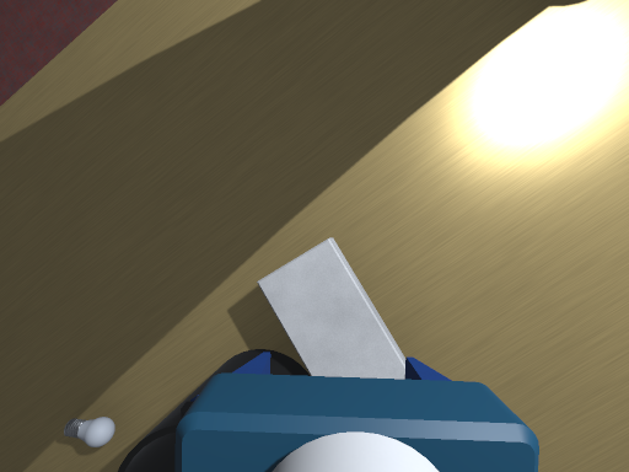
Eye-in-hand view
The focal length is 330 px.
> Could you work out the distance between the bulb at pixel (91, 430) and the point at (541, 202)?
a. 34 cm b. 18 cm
a.
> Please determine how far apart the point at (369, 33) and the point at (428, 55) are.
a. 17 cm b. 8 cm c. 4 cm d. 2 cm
c.
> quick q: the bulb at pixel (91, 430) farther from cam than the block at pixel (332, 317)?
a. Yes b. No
a.
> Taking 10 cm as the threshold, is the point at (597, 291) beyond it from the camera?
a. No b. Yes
b.
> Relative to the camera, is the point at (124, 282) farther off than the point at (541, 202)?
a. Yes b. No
a.
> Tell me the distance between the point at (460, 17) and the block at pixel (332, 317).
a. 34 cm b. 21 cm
b.
